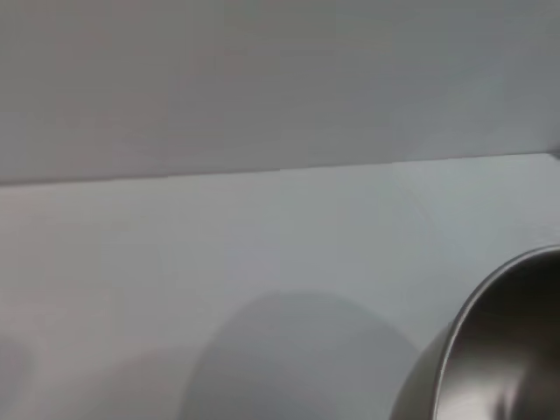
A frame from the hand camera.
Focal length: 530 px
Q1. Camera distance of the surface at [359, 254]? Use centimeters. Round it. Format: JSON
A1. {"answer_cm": 43}

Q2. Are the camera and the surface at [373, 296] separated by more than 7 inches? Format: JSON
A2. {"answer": true}

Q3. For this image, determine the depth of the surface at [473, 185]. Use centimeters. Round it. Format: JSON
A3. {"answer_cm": 56}

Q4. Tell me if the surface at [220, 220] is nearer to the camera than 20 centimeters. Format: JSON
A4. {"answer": false}

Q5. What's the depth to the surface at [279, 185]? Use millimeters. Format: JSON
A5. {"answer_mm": 437}

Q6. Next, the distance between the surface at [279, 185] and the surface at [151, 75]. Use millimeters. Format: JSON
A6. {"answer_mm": 163}

